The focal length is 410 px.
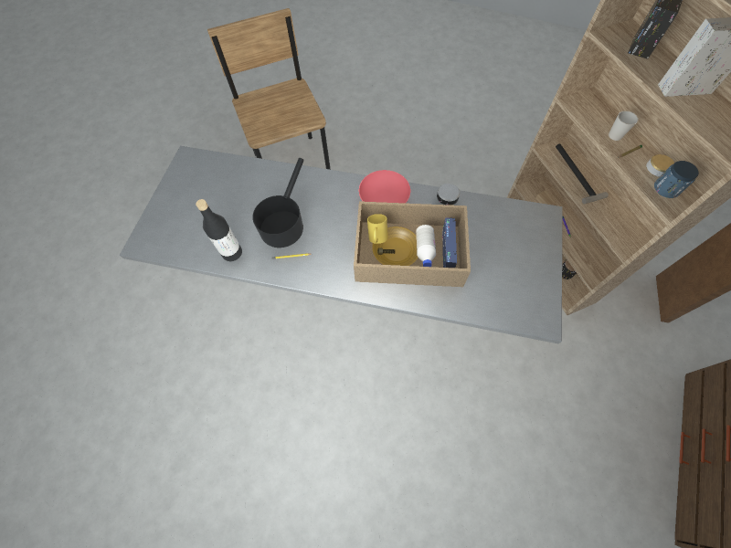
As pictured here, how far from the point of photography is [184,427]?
195.7cm

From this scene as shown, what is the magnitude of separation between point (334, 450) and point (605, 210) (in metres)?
1.631

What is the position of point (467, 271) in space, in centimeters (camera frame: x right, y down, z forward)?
(33.0, -0.7, 131.3)

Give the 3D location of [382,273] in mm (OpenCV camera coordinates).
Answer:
(57, -2, 1364)

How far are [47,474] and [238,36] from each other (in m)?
2.283

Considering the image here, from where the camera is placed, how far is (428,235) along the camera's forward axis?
1.415 metres

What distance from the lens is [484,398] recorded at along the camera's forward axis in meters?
1.992

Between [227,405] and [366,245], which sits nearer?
[366,245]

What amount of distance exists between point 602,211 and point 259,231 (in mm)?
1455

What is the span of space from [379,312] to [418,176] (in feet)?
3.185

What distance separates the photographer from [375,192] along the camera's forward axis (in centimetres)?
160.4

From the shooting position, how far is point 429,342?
212.5cm

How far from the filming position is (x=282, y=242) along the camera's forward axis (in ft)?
4.828

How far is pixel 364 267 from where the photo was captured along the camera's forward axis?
1331 millimetres

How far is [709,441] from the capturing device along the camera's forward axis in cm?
170.9

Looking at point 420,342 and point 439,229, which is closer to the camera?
point 439,229

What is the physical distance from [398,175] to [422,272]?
1.506 ft

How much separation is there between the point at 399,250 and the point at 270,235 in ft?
1.518

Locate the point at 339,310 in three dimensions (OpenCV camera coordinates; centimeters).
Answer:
(-14.2, 19.7, 221.5)

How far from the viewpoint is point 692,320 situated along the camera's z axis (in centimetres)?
215.3
